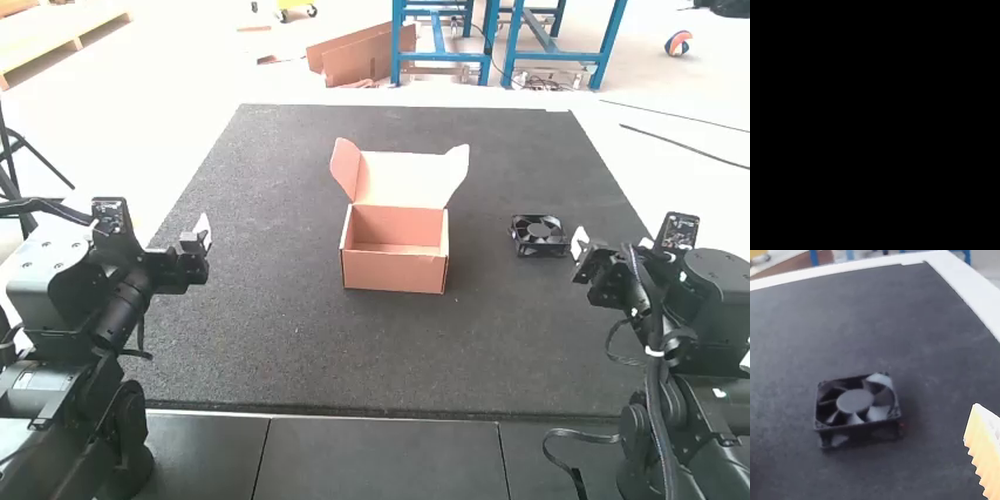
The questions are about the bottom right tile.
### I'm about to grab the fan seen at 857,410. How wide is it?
Approx. 0.092 m

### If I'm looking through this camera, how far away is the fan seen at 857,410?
Approx. 0.359 m

